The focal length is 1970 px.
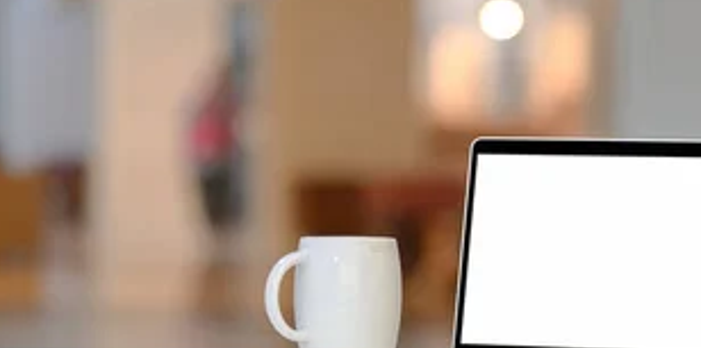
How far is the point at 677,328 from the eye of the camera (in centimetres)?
221

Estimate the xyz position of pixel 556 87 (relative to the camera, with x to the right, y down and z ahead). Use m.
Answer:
(2.09, -0.88, 19.96)

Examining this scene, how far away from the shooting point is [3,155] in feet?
68.5

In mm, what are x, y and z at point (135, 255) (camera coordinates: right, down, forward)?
(-1831, 698, 16855)

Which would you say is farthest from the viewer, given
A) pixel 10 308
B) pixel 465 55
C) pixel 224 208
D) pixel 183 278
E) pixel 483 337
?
pixel 465 55

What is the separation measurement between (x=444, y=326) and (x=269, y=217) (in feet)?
16.1

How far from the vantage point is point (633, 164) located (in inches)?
90.1

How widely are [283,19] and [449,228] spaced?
10.2ft

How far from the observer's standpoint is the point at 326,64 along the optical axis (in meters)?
15.1

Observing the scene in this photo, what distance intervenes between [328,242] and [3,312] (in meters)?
9.22

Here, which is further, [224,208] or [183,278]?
[224,208]

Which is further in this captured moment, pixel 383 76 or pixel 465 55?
pixel 465 55

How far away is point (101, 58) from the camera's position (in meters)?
17.2

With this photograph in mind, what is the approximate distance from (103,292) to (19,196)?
16.2ft

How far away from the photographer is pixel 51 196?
23.1 meters

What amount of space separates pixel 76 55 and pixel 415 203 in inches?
385

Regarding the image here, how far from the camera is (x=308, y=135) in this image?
15183 millimetres

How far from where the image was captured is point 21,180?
17832 millimetres

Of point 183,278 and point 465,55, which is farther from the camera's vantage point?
point 465,55

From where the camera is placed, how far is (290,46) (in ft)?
49.7

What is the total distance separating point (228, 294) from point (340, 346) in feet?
34.4

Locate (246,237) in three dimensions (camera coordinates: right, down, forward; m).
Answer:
(-0.84, 0.51, 15.94)

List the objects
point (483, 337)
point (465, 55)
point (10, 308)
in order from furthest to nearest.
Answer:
point (465, 55)
point (10, 308)
point (483, 337)
